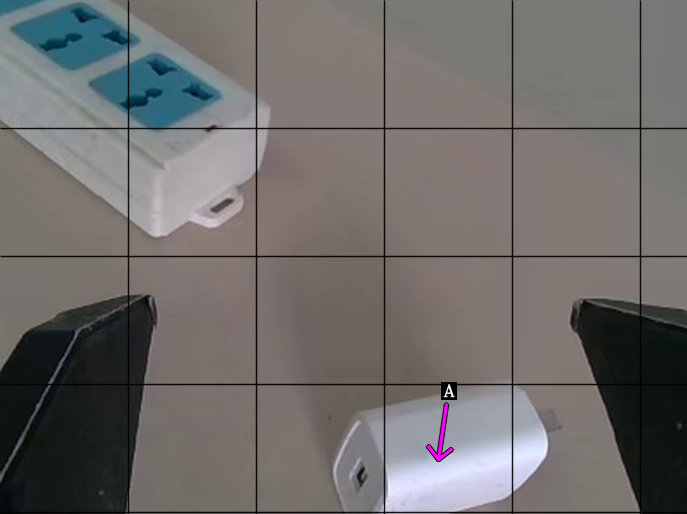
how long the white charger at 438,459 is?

60 millimeters

